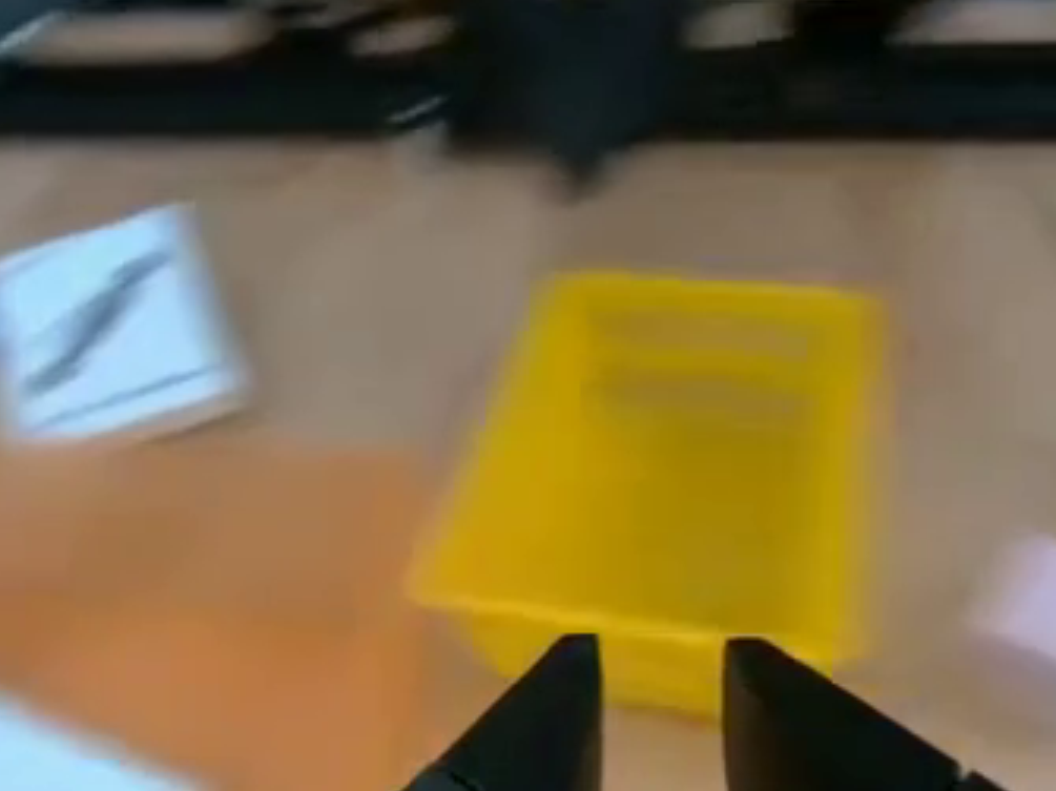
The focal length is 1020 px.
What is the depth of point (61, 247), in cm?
44.8
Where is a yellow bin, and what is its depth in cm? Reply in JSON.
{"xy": [660, 505], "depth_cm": 36.2}
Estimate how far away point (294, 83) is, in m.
0.59
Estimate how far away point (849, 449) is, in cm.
29.8
